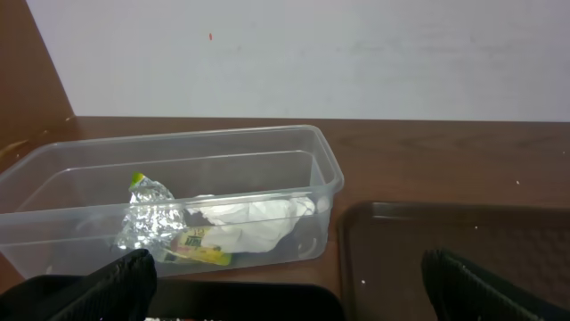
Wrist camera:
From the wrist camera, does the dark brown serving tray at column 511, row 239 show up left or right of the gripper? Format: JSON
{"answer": "right"}
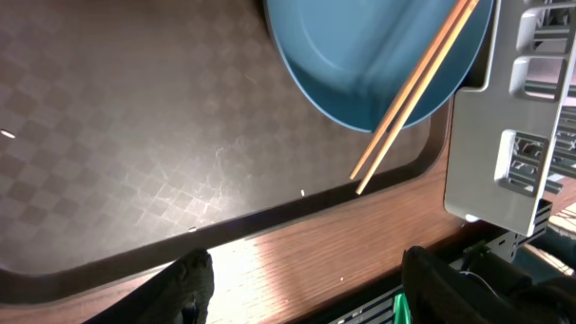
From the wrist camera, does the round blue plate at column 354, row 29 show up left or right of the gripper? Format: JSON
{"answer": "right"}
